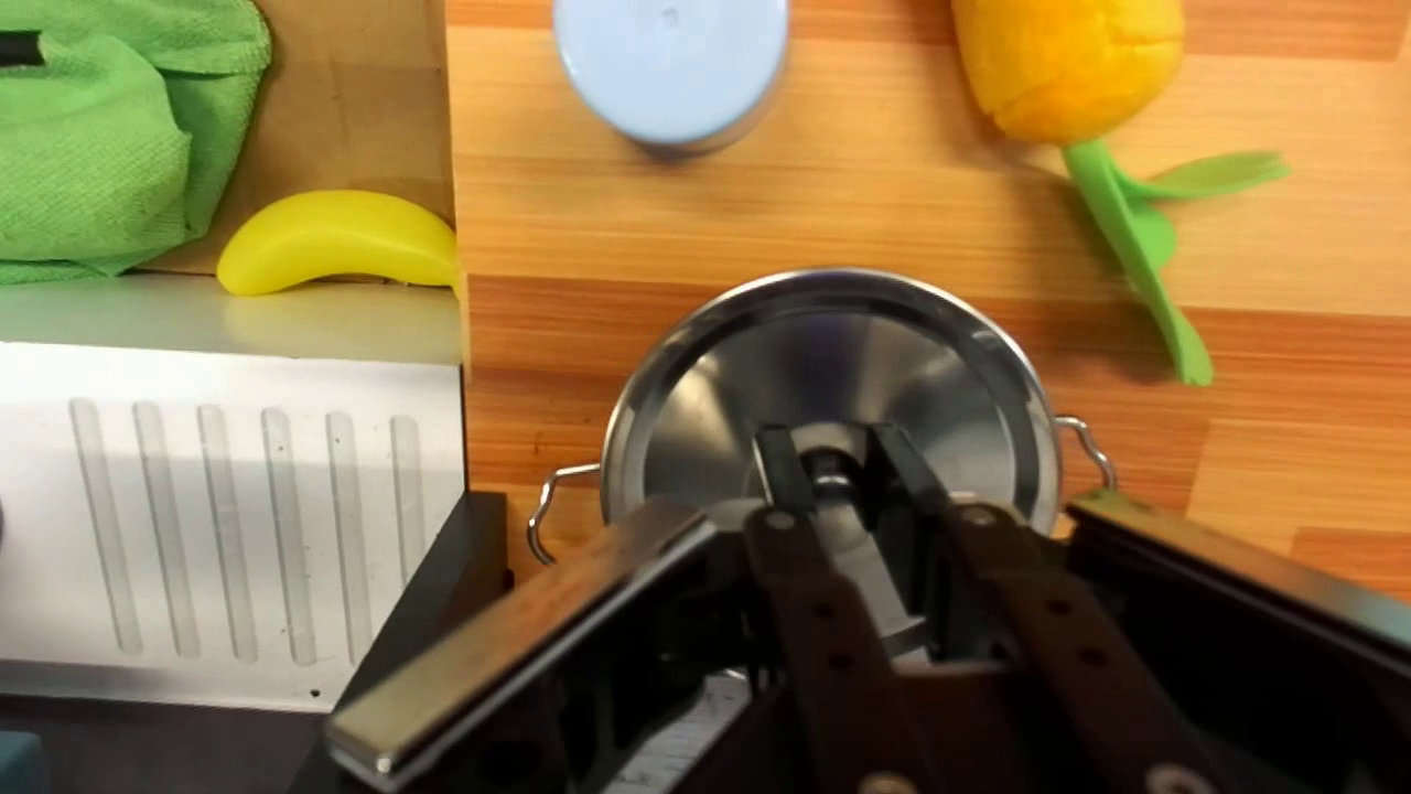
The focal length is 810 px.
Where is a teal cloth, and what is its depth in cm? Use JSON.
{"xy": [125, 117], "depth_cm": 24.3}
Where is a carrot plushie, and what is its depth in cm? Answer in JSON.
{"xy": [1070, 58], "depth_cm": 15.8}
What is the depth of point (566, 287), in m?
0.214
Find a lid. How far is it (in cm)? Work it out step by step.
Location: (674, 62)
Endpoints: (568, 73), (775, 73)
Size in the image = 775 - 568 = 207 px
Physical size ≈ 3.4 cm
Depth = focal length × physical size / size in the image = 810 × 3.4 / 207 = 13.3 cm
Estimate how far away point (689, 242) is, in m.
0.209
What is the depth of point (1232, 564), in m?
0.108
